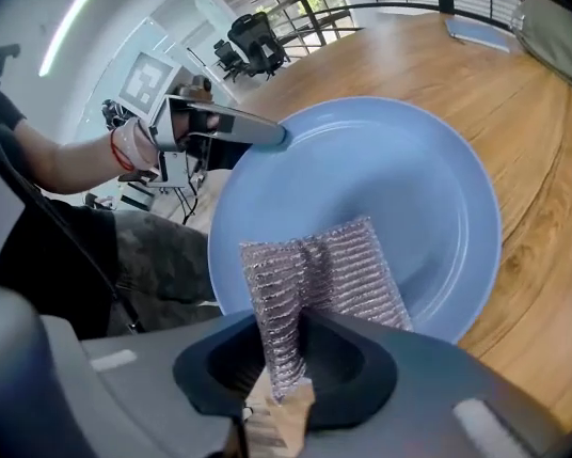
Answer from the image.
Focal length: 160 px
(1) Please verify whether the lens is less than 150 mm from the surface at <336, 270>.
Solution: Yes.
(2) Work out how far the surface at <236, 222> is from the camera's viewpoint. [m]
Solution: 0.186 m.
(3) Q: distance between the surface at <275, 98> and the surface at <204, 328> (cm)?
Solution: 38.3 cm.
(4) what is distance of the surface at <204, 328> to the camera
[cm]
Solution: 6.5 cm.
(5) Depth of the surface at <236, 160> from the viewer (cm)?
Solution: 20.2 cm.
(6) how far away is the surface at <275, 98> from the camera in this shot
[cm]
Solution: 28.0 cm.
